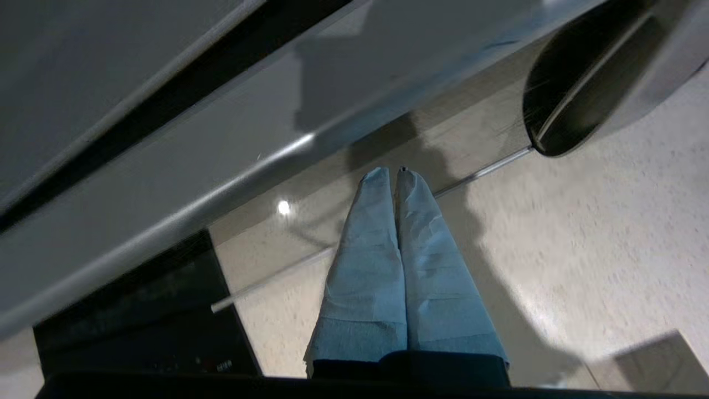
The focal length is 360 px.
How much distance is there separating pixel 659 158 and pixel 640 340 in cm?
15.8

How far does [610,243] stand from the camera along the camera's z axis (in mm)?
313

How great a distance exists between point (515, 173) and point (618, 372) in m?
0.19

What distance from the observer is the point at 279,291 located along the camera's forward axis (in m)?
0.41

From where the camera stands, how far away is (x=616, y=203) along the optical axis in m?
0.31

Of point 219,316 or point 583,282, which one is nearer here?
point 583,282

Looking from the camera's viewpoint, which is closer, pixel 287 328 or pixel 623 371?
pixel 623 371

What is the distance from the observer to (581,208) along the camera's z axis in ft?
1.05

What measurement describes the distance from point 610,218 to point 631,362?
0.12 m

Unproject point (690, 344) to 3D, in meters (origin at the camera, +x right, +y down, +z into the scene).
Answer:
(0.280, 0.121, 0.292)

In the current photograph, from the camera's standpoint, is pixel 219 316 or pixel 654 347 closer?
pixel 654 347

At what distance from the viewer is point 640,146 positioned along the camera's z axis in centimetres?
30.9

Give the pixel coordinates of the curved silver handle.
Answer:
(592,89)

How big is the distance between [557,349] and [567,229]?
11.0cm

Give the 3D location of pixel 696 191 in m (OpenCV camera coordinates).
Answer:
(0.287, -0.006, 0.295)

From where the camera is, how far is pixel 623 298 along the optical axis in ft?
1.01

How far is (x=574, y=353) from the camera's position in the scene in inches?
12.47

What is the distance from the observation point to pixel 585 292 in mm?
316
